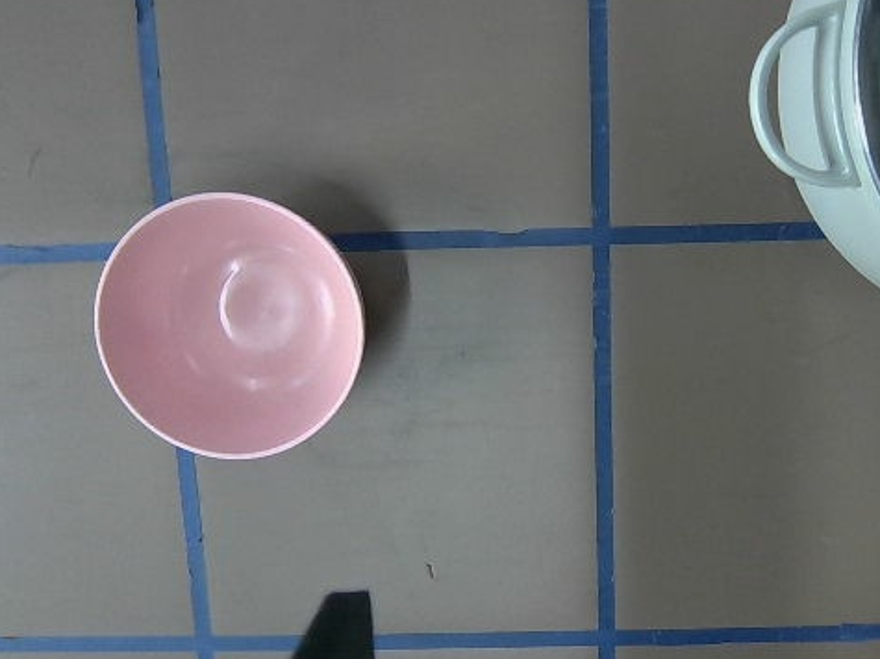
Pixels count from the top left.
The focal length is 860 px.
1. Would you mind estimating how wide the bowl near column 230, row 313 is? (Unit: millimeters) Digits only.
133
